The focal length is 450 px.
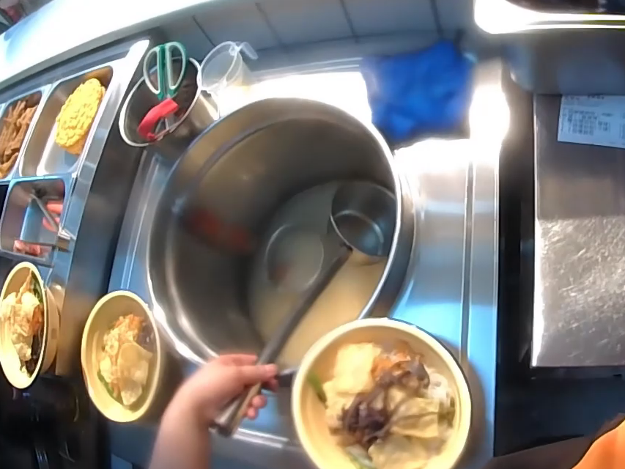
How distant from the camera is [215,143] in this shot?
2.451 feet

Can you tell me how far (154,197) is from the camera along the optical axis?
2.555ft

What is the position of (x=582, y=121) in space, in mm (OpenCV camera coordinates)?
(274, -119, 393)

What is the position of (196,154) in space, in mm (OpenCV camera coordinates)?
(-208, -131, 759)

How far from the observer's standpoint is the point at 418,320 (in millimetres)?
527

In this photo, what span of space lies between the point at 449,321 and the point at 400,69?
1.209 feet

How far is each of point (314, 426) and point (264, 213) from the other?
493 mm

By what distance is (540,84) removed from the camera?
0.42 meters

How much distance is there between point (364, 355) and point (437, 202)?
0.709ft

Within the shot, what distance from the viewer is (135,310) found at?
0.69 meters

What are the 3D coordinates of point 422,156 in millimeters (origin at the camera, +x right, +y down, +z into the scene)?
(145, -104, 582)

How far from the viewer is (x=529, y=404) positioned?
1010 millimetres

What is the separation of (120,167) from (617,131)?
81.3cm

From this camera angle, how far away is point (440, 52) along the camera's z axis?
614 millimetres

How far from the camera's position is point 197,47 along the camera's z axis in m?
0.80

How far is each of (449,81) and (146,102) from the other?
52.6 centimetres

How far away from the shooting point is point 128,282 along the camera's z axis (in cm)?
73.5
